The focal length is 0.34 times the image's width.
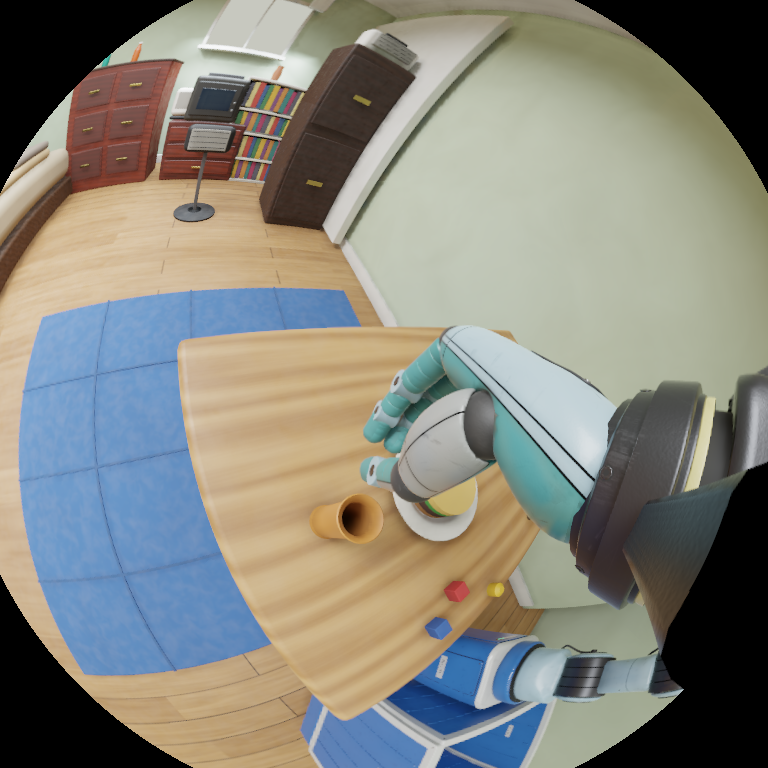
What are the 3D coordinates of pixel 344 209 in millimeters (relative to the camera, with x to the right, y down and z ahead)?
(-309, -1363, 1685)

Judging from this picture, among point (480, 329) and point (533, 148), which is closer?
point (480, 329)

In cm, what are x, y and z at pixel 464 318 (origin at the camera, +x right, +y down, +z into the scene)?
(42.1, -34.3, 127.8)

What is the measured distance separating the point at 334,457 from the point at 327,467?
0.018 m

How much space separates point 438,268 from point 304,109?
1.603 meters

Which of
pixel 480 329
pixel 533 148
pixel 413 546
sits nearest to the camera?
pixel 480 329

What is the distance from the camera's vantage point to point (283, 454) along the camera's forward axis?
30.0 cm

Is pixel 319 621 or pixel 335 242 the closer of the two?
pixel 319 621

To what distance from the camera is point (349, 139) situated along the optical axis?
4.145 feet

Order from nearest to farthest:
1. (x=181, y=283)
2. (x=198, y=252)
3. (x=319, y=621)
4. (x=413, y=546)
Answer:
(x=319, y=621)
(x=413, y=546)
(x=181, y=283)
(x=198, y=252)

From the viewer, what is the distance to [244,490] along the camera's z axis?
0.251 metres

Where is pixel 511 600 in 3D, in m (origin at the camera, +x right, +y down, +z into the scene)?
(0.815, 1.384, 1.096)

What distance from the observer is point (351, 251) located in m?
1.887

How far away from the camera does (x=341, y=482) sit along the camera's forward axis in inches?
12.66

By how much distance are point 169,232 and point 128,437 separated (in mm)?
1442

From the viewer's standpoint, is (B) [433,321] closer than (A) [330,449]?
No

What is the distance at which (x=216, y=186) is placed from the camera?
5.301 feet

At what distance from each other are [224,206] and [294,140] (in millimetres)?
842

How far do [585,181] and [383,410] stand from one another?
132.2cm

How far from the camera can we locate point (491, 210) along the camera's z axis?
1016 millimetres

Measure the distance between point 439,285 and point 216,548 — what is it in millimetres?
1608

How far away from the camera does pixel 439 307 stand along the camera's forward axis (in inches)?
54.62

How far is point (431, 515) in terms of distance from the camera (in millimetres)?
347
